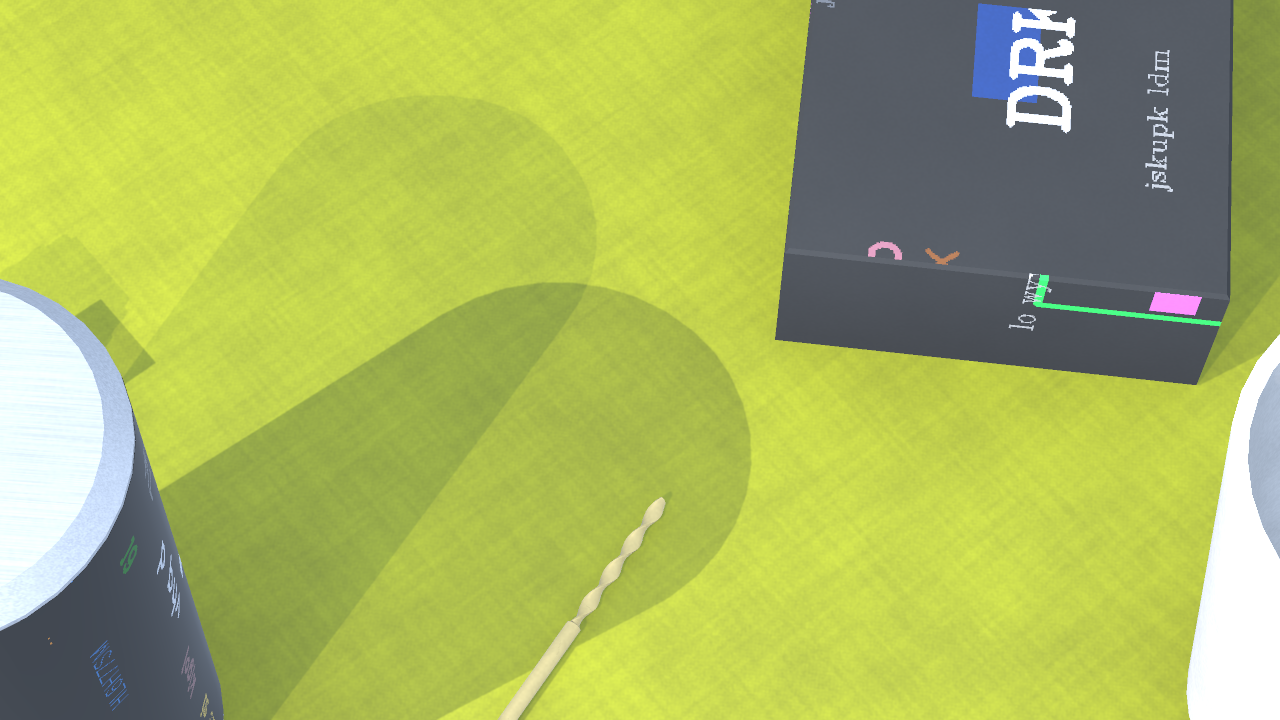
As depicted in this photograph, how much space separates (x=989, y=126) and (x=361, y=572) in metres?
0.15

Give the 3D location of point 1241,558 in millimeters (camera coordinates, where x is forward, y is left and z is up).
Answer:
(444, -99, -33)

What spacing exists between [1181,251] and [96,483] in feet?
0.75

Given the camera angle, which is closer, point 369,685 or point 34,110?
point 369,685

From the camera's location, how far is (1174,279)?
531 mm

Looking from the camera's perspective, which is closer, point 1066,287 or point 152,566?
point 152,566

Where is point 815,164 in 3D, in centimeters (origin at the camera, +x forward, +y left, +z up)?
(54.3, -3.5, 3.9)

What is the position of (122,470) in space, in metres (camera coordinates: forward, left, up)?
(0.414, 0.079, -0.017)

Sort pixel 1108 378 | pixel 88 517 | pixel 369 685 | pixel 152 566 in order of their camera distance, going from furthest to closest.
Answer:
1. pixel 1108 378
2. pixel 369 685
3. pixel 152 566
4. pixel 88 517

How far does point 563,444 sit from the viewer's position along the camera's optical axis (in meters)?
0.55

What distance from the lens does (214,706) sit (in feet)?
1.65

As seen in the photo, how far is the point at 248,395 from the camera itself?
1.825 ft

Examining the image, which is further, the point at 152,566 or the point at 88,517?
the point at 152,566

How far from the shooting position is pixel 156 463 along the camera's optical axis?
54.8cm

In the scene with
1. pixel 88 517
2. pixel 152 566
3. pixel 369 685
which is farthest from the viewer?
pixel 369 685

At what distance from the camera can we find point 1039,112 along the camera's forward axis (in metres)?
0.55

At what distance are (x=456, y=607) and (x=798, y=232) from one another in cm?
10.0

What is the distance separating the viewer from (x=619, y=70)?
598 mm

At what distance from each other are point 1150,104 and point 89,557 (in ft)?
0.82

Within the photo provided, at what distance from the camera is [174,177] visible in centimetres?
58.2

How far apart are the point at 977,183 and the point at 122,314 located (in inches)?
7.07

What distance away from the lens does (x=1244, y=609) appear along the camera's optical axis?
17.85 inches

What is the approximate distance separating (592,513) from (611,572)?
0.01 meters
